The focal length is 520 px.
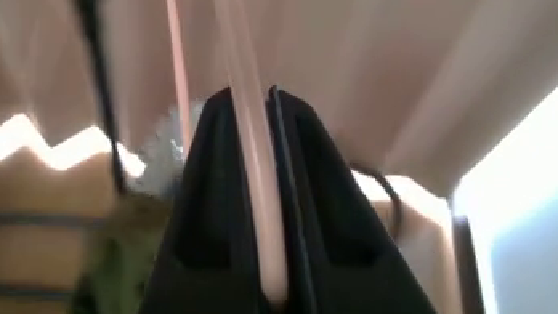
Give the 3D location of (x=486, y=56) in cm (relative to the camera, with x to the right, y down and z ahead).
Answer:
(35.9, -17.6, 93.9)

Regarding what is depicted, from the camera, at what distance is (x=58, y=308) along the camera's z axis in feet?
3.439

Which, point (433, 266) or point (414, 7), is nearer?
point (414, 7)

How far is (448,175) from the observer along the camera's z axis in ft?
4.073

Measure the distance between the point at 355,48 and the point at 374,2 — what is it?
4.48 inches

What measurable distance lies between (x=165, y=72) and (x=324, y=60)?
301 millimetres

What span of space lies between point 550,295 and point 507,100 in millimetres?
357

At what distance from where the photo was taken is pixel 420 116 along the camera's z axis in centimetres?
109.9

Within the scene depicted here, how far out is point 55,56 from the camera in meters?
0.942

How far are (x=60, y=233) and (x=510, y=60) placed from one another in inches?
38.13

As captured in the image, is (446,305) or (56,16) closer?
(56,16)

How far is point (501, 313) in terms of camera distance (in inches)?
42.66

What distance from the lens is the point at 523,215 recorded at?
1.060 m

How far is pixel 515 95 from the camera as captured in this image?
1024 millimetres

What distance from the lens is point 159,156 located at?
779mm

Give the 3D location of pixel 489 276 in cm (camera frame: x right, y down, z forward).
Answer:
(43.0, 24.4, 113.4)

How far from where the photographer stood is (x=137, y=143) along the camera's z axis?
3.837 ft

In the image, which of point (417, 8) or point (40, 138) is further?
point (40, 138)

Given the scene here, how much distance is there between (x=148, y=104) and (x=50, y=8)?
284 millimetres

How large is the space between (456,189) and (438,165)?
90mm

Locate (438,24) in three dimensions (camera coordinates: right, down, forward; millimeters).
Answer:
(260, -217, 872)
